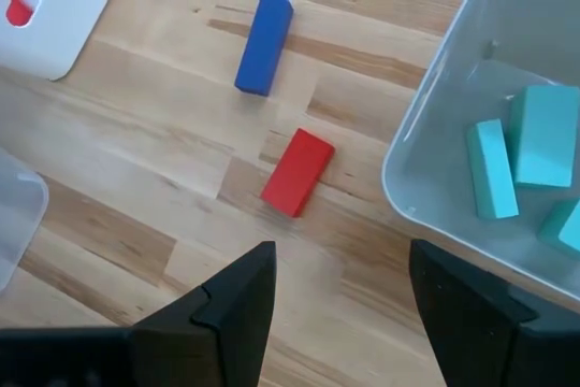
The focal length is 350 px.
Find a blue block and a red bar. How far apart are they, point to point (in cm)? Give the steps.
Blue block: at (262, 29), depth ~ 27.4 cm
Red bar: at (298, 173), depth ~ 25.8 cm
Difference across the image ~ 11.8 cm
Depth difference = 27.4 - 25.8 = 1.6 cm
Total distance = sqrt(difference across the image**2 + depth difference**2) = sqrt(11.8**2 + 1.6**2) = 11.9 cm
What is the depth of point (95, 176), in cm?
31.3
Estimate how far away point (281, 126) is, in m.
0.281
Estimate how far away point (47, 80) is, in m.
0.333
